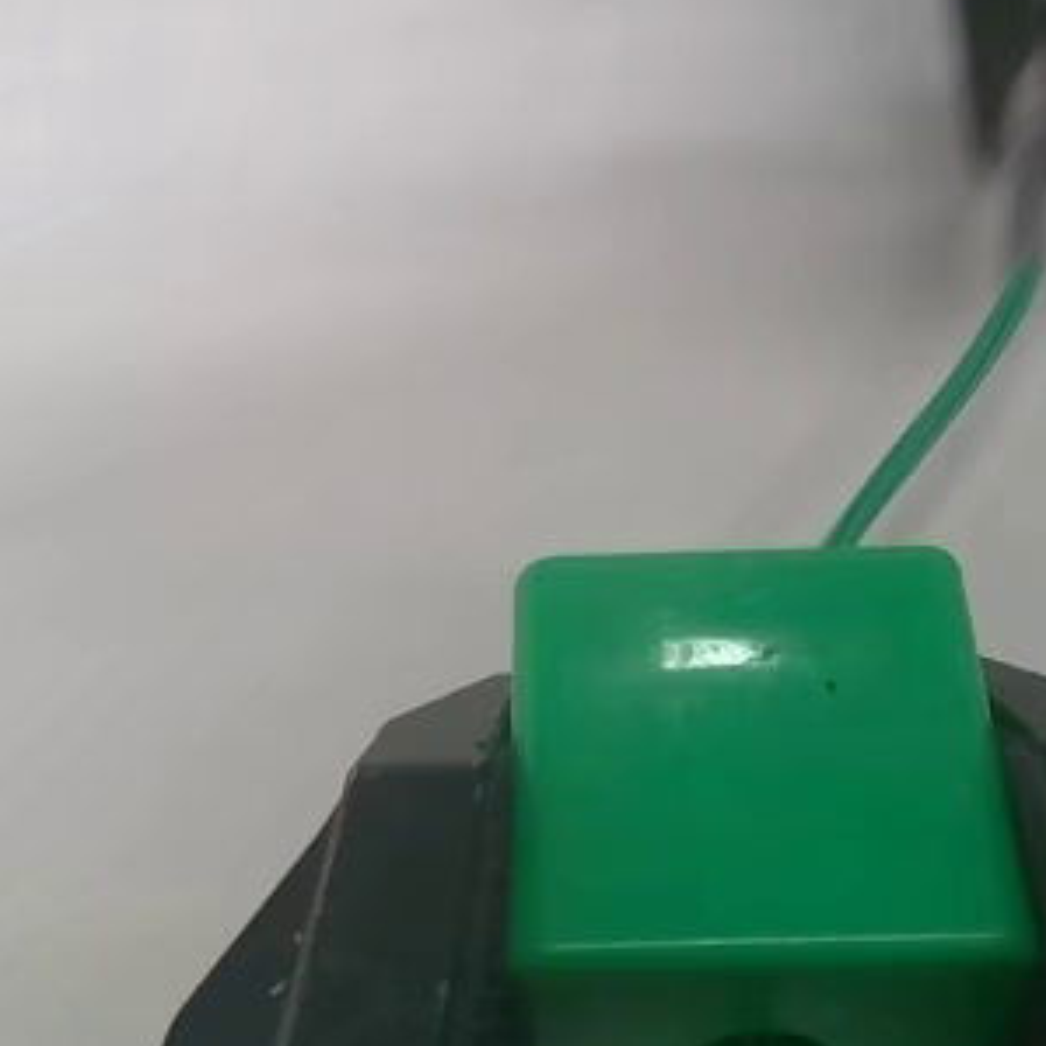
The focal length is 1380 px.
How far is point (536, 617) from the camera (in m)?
0.086
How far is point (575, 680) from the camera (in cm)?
8.3
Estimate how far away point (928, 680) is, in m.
0.081
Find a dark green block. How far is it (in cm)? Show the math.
Pixel: (771, 799)
Edges: (512, 853), (1012, 853)
Size in pixels = 1012 - 512 = 500 px
Real size ≈ 2.7 cm
Distance = focal length × real size / size in pixels = 1380 × 2.7 / 500 = 7.5 cm
